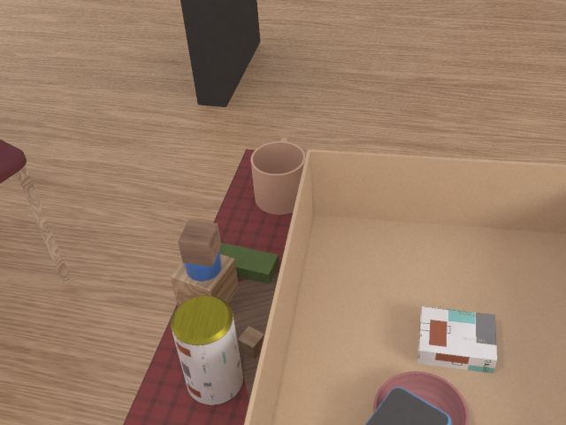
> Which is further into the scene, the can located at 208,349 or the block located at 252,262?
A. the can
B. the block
B
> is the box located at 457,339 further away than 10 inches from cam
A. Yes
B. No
A
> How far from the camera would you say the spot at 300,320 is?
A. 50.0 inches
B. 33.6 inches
B
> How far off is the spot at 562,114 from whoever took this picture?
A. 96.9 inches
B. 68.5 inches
A
